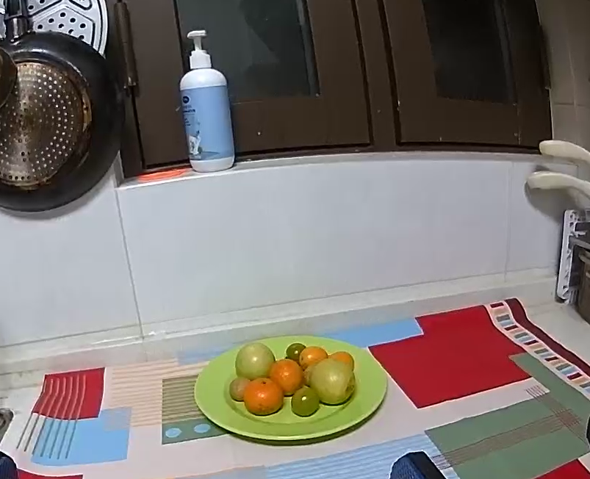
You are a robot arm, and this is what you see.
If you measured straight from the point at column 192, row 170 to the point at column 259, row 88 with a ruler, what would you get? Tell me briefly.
It comes to 0.159 metres.
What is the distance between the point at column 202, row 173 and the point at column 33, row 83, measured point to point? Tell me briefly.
I'd say 0.240 metres.
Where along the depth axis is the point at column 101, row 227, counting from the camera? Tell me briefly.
0.530 metres from the camera.
